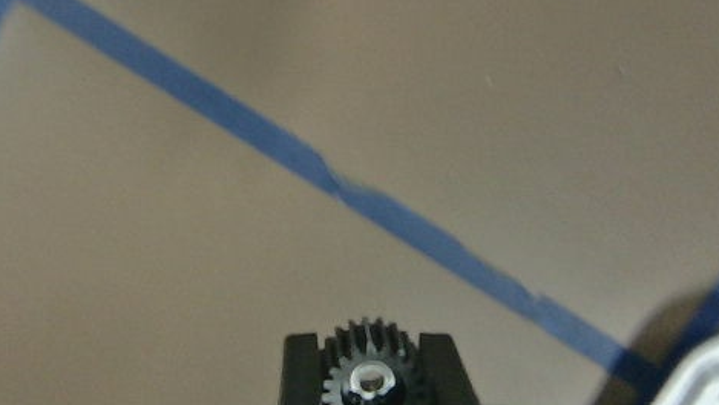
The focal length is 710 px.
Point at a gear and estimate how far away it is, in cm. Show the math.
Position in the image: (371, 382)
Endpoints: (325, 376), (419, 376)
Size in the image = 419 - 325 = 94 px
Actual size ≈ 1.8 cm
Depth = focal length · actual size / size in the image = 710 · 1.8 / 94 = 13.6 cm
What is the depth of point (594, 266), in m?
0.225
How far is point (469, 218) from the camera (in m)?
0.222
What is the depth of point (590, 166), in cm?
21.9
